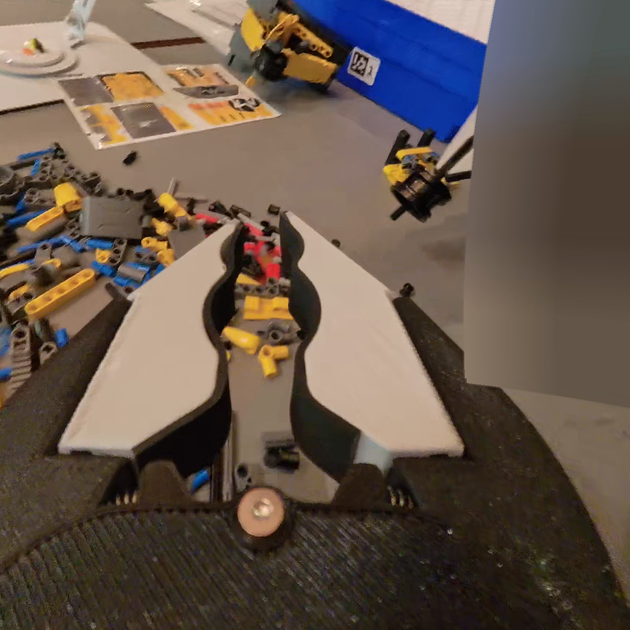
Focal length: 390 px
> Say whether the surface at x=276, y=477 is located less than 4 in from the camera that shot this. Yes or no?
No
> Give me the direct distance from the surface at x=213, y=172 to the surface at x=40, y=55. A rough figure will do.
9 in
> Is the surface at x=291, y=55 located more distant from the camera compared to the surface at x=1, y=296? Yes or no?
Yes
